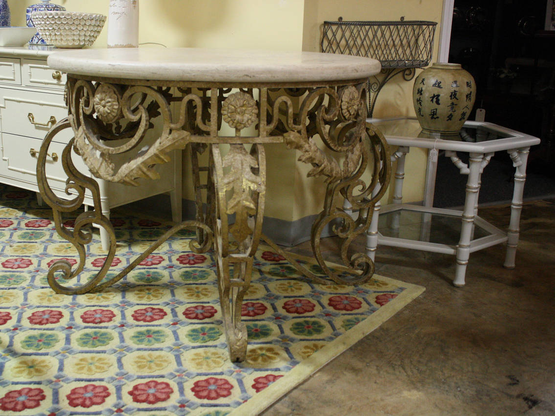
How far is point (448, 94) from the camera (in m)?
2.30
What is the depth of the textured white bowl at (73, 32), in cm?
264.5
